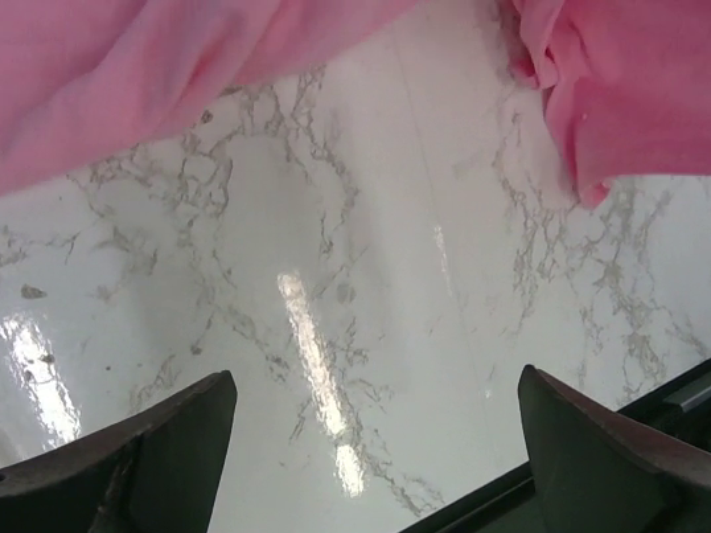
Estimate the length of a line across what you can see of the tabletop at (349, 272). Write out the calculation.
Actual size ~ 29.8 cm
Opposite edges: (271, 85), (446, 505)
Apparent size = sqrt((446 - 271)**2 + (505 - 85)**2) = 455 px
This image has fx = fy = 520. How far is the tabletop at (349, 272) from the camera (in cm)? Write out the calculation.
Depth = focal length * actual size / apparent size = 520 * 29.8 / 455 = 34.1 cm
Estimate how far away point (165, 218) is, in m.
0.277
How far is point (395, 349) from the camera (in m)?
0.343
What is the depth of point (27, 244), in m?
0.251
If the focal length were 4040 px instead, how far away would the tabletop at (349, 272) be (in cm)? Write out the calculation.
Depth = focal length * actual size / apparent size = 4040 * 29.8 / 455 = 264.6 cm
